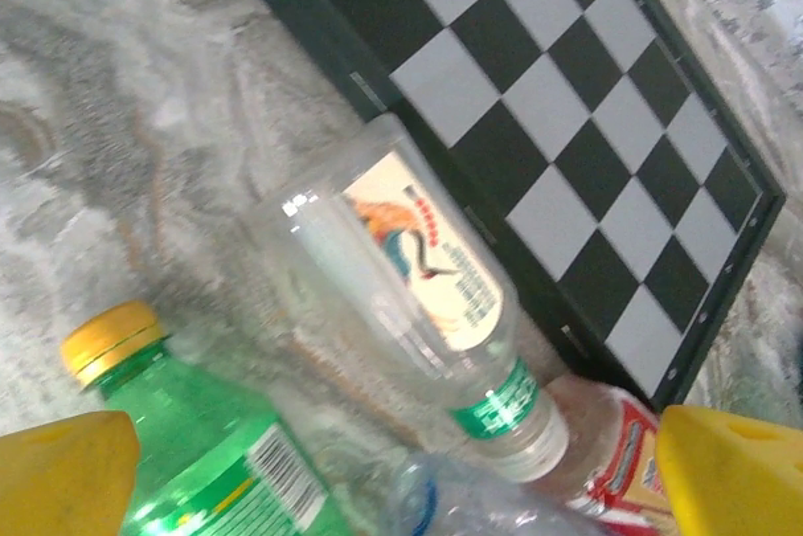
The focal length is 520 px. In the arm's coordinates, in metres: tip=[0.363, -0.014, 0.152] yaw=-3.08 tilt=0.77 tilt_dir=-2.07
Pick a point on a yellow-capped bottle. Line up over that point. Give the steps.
Yellow-capped bottle: pixel (207, 469)
Going straight down, the gripper lands at: (248, 384)
Gap right in the picture ≈ -0.021 m
Gap up in the picture ≈ -0.020 m
Picture right, in the arm's axes = (cos(yaw), sin(yaw)) = (cos(-3.08), sin(-3.08)) = (-0.998, -0.062)
Picture up, in the arm's axes = (-sin(yaw), cos(yaw)) = (0.062, -0.998)
Move = gap right · picture right + gap up · picture up = -0.021 · (-0.998, -0.062) + (-0.020) · (0.062, -0.998) = (0.020, 0.021) m
Goal = tip + move = (0.363, -0.014) + (0.020, 0.021) = (0.383, 0.007) m
Distance to move = √(0.020² + 0.021²) = 0.029 m
Lined up already (within 0.02 m)? 0.029 ≥ 0.02, so no
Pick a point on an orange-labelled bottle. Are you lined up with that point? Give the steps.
Orange-labelled bottle: pixel (412, 302)
Going straight down, the gripper lands at: (248, 384)
Gap right in the picture ≈ 0.045 m
Gap up in the picture ≈ 0.030 m
Picture right, in the arm's axes = (cos(yaw), sin(yaw)) = (cos(-3.08), sin(-3.08)) = (-0.998, -0.062)
Picture up, in the arm's axes = (-sin(yaw), cos(yaw)) = (0.062, -0.998)
Move = gap right · picture right + gap up · picture up = 0.045 · (-0.998, -0.062) + 0.030 · (0.062, -0.998) = (-0.043, -0.033) m
Goal = tip + move = (0.363, -0.014) + (-0.043, -0.033) = (0.320, -0.047) m
Distance to move = √((-0.043)² + (-0.033)²) = 0.054 m
Lined up (within 0.02 m)? 0.054 ≥ 0.02, so no
